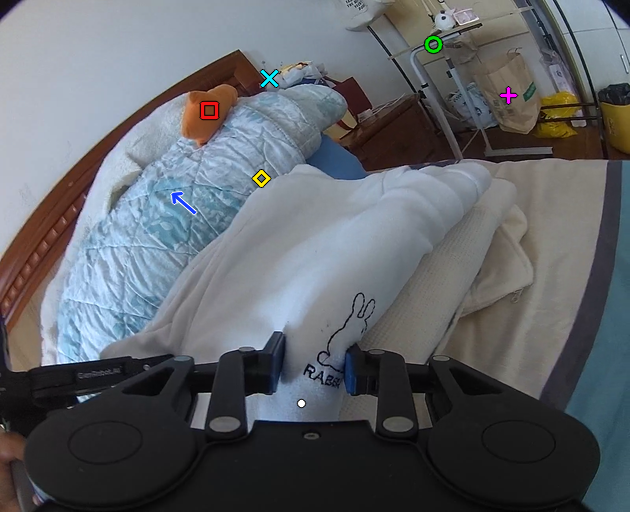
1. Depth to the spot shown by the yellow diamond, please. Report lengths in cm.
42.4 cm
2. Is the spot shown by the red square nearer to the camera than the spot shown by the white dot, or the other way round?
the spot shown by the white dot
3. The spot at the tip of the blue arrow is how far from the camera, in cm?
41.7 cm
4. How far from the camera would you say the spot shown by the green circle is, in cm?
76.5 cm
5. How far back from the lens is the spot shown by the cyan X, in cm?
91.0 cm
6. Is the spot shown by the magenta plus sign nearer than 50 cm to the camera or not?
no
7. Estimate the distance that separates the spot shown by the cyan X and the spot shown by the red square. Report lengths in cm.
66.3 cm
